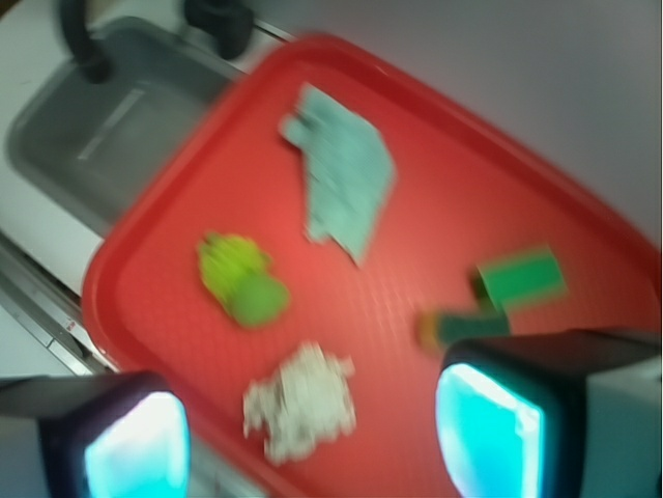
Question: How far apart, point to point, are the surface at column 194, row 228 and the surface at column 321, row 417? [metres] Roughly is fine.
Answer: 0.15

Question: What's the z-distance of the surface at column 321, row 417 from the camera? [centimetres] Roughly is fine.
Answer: 19

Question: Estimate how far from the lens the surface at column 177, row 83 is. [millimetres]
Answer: 276

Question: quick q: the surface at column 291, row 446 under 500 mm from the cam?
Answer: yep

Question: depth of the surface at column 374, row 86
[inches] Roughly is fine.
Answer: 11

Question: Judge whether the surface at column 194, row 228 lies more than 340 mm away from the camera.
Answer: nope

